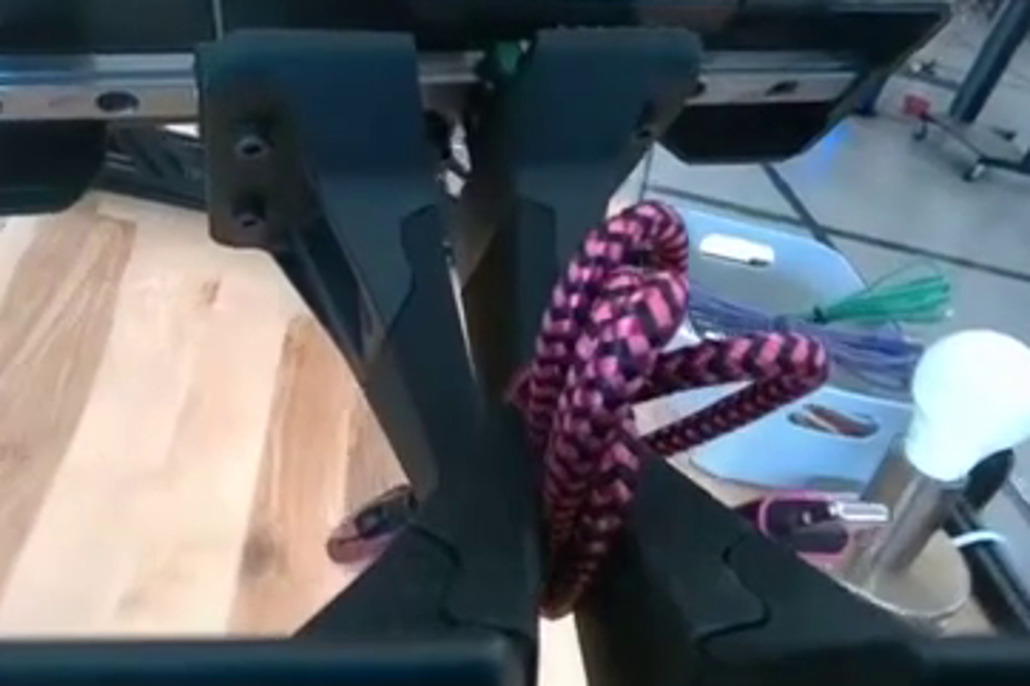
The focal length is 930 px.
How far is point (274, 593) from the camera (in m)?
0.393
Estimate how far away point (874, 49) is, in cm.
17.7
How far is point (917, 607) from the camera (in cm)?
47.3
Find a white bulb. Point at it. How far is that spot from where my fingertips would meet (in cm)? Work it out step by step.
Where the fingertips would meet: pixel (553, 448), depth ≈ 10.9 cm
White bulb: pixel (983, 374), depth ≈ 43.5 cm
Forward = object depth - fingertip depth = 43.5 - 10.9 = 32.6 cm
Right of the fingertips ≈ 23.5 cm
Down from the fingertips ≈ 2.1 cm
Straight-line distance = √(forward² + right² + down²) = √(32.6² + 23.5² + 2.1²) = 40.2 cm
